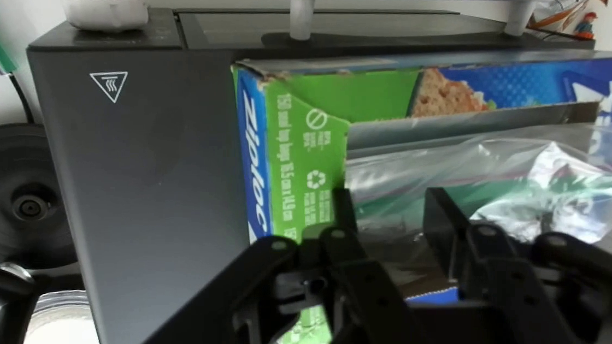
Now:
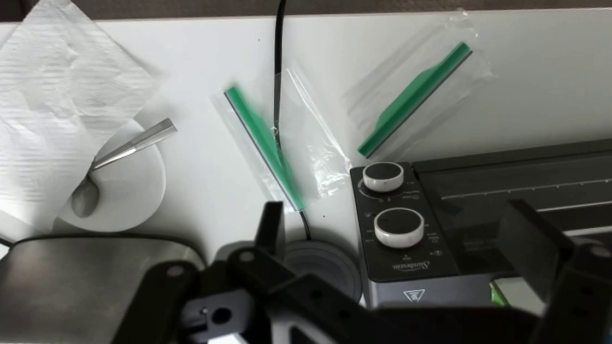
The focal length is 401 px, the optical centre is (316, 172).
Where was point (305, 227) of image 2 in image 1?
[24, 107]
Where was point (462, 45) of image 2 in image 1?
out of view
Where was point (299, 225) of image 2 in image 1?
[13, 101]
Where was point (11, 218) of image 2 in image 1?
out of view
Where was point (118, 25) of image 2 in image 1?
out of view
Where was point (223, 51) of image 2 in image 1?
out of view
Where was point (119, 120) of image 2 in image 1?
out of view
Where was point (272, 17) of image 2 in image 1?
out of view
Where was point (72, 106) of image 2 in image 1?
out of view
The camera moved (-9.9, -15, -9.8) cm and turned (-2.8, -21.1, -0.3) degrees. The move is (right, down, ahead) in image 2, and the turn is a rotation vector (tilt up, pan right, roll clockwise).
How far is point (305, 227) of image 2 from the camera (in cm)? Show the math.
Match in image 1: (24, 107)
Lens distortion: small
Without the rotation = (24, 107) rotated by (2.8, 21.1, 0.3) degrees = (208, 98)
Parallax in y = 98 - 227 = -129 px
Pixels from centre = 98 - 172 = -74 px
Depth = (focal length * move down - pixels from centre * move ahead) / parallax = (401 * (-15) - (-74) * (-9.8)) / (-129) = (-6015 - 725.2) / (-129) = -6740.2 / (-129) = 52.2 cm
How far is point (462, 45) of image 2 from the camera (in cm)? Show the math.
Match in image 1: out of view, so can't triangulate
Depth ~ 43.3 cm
